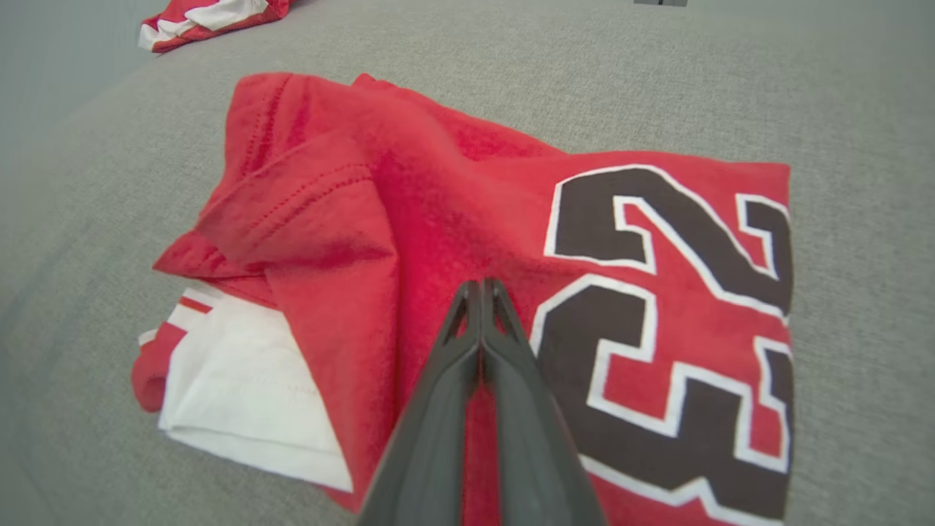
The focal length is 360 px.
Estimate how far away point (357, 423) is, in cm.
9.7
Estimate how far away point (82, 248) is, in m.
0.21
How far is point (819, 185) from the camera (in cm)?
14.4
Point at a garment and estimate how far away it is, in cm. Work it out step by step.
Location: (388, 198)
Edges: (209, 284), (788, 316)
Span in pixels = √((788 − 209)² + (316 − 284)²) = 580 px
Real span ≈ 19.2 cm
Depth = focal length × real span ÷ span in pixels = 360 × 19.2 ÷ 580 = 11.9 cm
